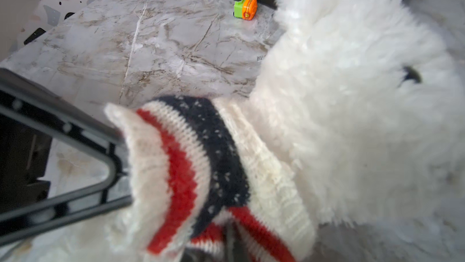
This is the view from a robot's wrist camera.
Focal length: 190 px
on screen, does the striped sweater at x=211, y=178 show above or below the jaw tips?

above

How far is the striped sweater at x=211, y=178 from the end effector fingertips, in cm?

4.0 cm

